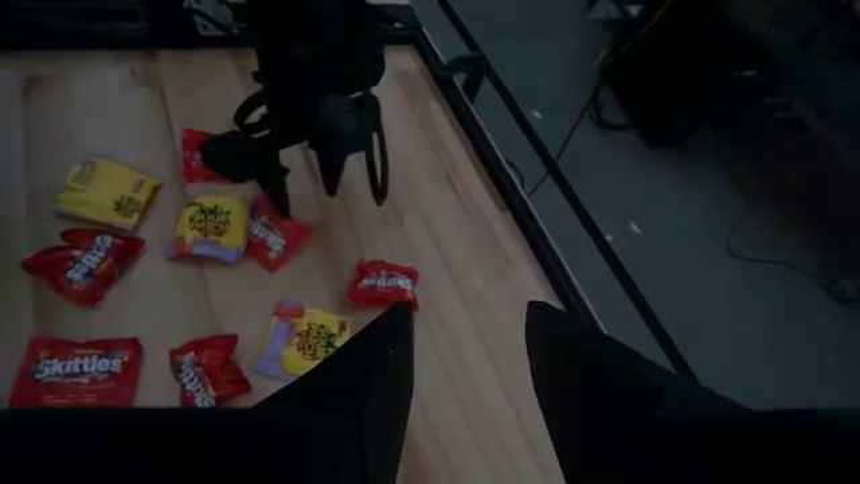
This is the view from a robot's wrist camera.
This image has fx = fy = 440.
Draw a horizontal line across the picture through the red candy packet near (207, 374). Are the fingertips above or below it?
above
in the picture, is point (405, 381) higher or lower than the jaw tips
lower
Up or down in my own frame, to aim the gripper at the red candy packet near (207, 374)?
down
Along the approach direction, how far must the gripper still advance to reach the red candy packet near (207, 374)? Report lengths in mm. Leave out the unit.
218
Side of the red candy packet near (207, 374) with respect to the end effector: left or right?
left
